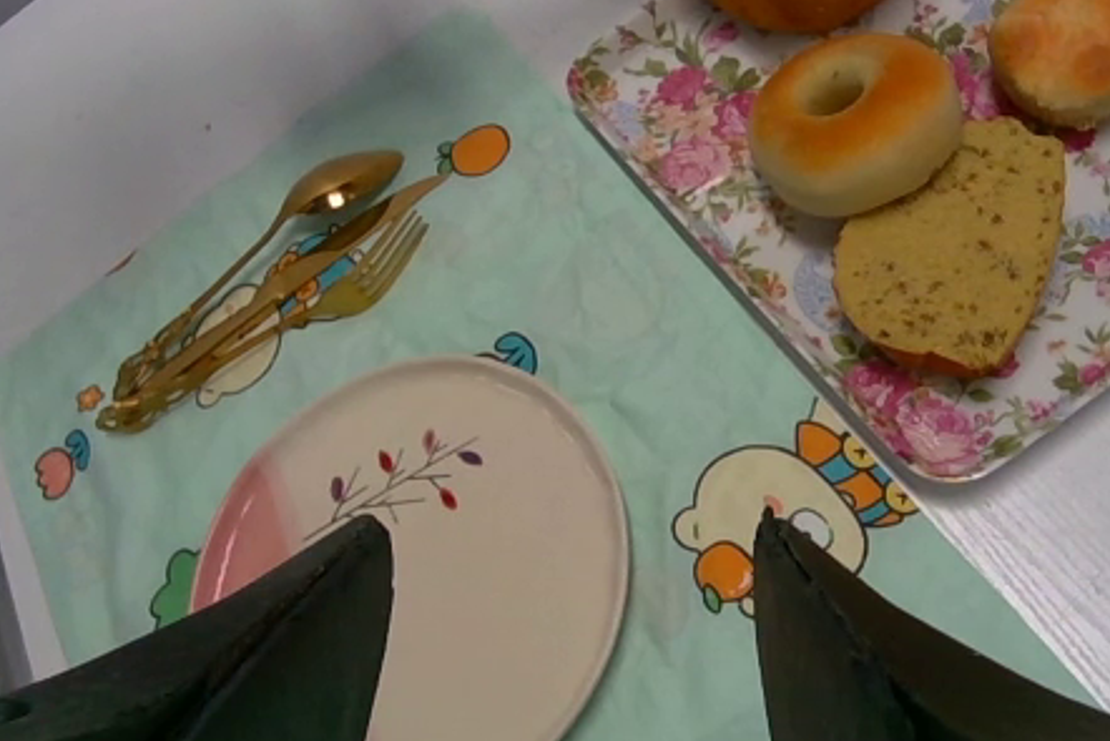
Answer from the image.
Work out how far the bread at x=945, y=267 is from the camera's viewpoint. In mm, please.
379 millimetres.
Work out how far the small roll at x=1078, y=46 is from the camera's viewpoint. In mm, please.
383 millimetres.
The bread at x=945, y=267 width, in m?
0.066 metres.
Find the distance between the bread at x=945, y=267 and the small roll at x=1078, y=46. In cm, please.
10.3 centimetres.
